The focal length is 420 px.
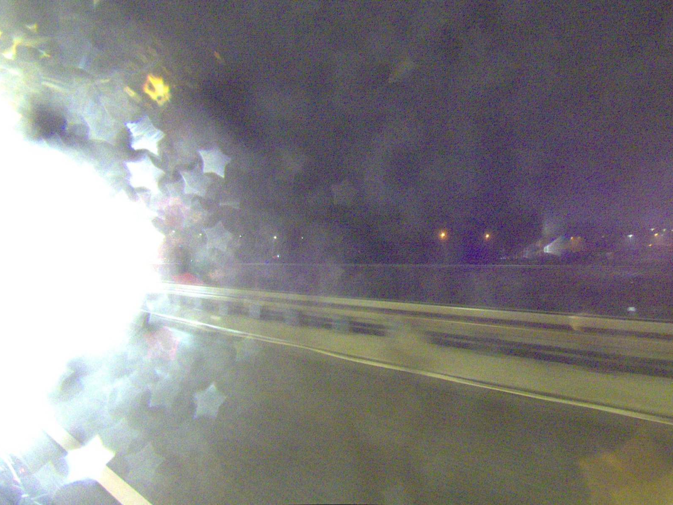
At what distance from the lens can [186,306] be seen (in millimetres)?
12266

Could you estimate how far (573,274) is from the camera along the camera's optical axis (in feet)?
24.2

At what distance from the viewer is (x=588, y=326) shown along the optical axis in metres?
4.63

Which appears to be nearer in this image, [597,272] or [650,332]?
[650,332]

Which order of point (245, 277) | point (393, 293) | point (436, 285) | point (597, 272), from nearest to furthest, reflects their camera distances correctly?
point (597, 272)
point (436, 285)
point (393, 293)
point (245, 277)

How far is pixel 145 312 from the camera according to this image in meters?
11.9

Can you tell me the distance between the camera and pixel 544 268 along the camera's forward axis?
775 cm

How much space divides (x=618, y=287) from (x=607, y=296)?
0.24 metres

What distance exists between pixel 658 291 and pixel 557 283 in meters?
1.45

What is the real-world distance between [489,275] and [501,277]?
0.75 ft

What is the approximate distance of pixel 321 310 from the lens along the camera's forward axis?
7544 millimetres

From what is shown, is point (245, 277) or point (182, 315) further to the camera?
point (245, 277)

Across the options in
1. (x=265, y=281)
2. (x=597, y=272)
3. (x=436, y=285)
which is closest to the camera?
(x=597, y=272)

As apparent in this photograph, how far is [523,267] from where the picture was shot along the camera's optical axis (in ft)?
26.1

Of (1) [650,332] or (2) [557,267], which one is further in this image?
(2) [557,267]

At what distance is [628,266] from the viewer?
22.5ft

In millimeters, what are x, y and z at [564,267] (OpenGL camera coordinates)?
(4060, -251, -7492)

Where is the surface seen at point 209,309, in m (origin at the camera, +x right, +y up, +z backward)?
(-3.51, -1.51, -11.57)

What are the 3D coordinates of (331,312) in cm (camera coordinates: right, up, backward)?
(-10, -102, -730)

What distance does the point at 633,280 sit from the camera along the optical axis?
6.88 m

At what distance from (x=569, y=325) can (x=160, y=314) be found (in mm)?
10044

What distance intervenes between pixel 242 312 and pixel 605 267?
7.88m

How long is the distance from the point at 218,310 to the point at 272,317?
7.20 feet
